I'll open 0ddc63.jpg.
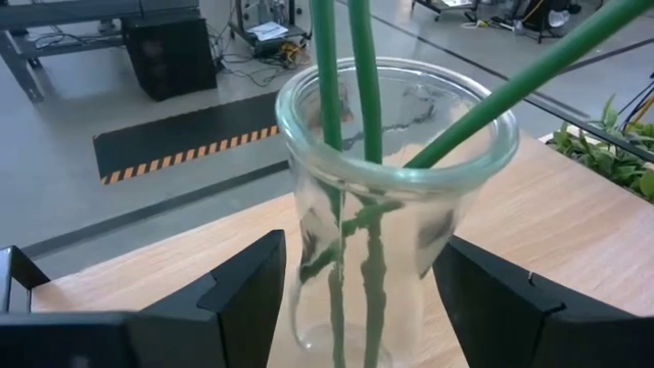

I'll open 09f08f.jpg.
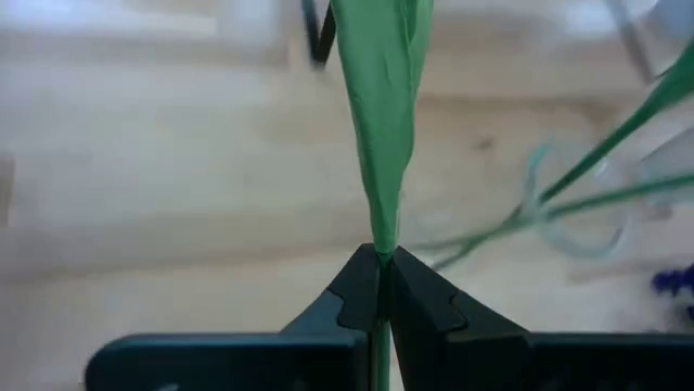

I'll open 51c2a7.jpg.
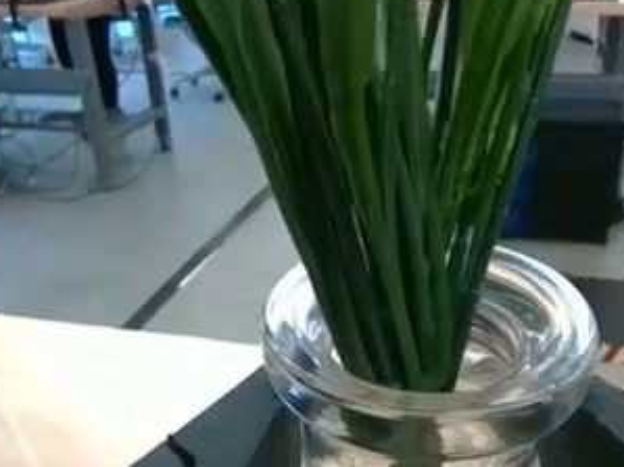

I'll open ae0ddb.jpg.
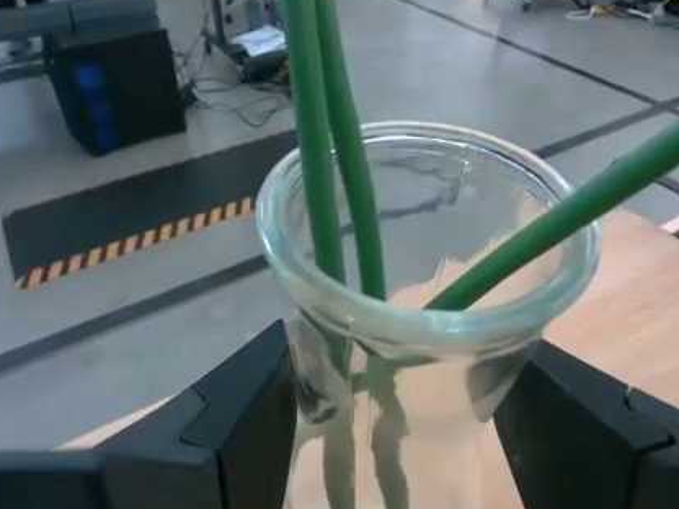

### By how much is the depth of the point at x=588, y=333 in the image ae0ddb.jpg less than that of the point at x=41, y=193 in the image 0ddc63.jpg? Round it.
1.4 meters.

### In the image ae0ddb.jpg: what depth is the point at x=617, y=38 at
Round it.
3.4 meters.

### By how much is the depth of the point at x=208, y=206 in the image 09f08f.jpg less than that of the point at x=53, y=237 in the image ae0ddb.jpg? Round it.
1.8 meters.

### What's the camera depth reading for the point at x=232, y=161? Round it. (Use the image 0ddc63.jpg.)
1.9 meters.

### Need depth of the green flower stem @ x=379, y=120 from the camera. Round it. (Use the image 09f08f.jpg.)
0.1 meters.

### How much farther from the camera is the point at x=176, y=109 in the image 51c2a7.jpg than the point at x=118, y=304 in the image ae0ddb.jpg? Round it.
2.9 meters.

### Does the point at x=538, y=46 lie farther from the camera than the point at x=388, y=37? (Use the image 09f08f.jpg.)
Yes.

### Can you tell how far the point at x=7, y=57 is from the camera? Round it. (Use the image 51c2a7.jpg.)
3.7 meters.

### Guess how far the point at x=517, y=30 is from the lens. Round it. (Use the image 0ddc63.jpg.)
3.6 meters.

